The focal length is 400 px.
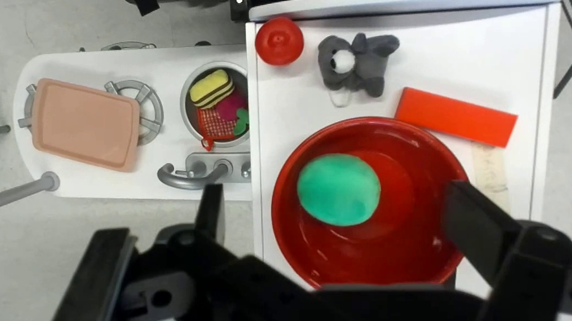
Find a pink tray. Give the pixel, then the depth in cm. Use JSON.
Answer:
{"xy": [86, 124], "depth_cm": 77.7}

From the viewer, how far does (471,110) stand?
13.81 inches

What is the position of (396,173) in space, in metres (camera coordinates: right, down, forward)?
(0.100, 0.012, 0.374)

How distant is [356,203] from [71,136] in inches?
26.35

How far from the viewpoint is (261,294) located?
0.087 m

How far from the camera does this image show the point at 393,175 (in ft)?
1.229

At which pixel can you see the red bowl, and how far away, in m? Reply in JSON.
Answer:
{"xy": [407, 254], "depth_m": 0.360}

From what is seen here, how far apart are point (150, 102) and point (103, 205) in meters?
0.707

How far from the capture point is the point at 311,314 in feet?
0.265

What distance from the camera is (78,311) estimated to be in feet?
0.279

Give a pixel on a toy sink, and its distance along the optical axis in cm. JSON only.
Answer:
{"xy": [186, 99], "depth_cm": 77.2}

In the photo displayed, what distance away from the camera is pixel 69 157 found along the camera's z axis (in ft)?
2.610

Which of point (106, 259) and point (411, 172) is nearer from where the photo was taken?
point (106, 259)

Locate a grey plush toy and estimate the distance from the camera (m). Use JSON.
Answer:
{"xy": [358, 63], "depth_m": 0.338}

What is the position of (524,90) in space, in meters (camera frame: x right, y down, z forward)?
(0.200, -0.059, 0.352)

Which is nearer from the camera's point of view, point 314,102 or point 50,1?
point 314,102

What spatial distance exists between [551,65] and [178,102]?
607 mm

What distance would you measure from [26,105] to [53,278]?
0.866m

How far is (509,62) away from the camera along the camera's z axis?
349 mm

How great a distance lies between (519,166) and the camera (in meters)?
0.365

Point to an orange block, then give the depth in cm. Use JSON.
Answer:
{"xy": [456, 117], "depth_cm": 35.3}

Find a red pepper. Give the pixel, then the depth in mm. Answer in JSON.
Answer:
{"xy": [279, 41], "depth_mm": 325}
